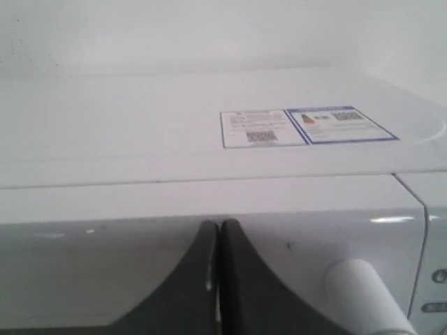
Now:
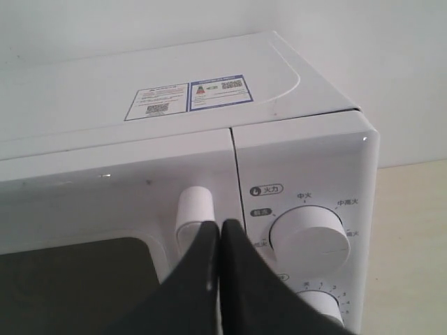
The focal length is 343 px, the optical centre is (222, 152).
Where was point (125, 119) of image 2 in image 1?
[224, 146]
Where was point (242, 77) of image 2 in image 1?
[353, 108]
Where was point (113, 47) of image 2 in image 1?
[165, 63]
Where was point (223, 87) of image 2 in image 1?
[338, 118]
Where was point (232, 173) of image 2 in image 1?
[416, 244]
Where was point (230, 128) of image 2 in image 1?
[393, 174]
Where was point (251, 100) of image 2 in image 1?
[395, 138]
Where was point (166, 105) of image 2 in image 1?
[271, 133]
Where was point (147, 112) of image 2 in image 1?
[250, 139]
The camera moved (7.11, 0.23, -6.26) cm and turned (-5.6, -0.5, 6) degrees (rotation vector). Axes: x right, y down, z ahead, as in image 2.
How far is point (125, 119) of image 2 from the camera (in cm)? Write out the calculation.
Same point in image 1: (224, 146)
Lens distortion: small
Without the rotation = (224, 146) rotated by (5.6, 0.5, -6) degrees = (225, 112)
Shift in x = 225 - 125 = 100 px
Pixels from centre = 225 - 222 = 3 px
Depth = (focal length · move right - pixels from centre · move ahead) / shift = (343 · 7.11 - 3 · (-6.26)) / 100 = (2438.73 - (-18.78)) / 100 = 2457.51 / 100 = 24.6 cm
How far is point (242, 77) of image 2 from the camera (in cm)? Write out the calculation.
Same point in image 1: (353, 108)
Lens distortion: small
Without the rotation = (353, 108) rotated by (5.6, 0.5, -6) degrees = (352, 59)
Shift in x = 352 - 242 = 110 px
Pixels from centre = 352 - 222 = 130 px
Depth = (focal length · move right - pixels from centre · move ahead) / shift = (343 · 7.11 - 130 · (-6.26)) / 110 = (2438.73 - (-813.8)) / 110 = 3252.53 / 110 = 29.6 cm
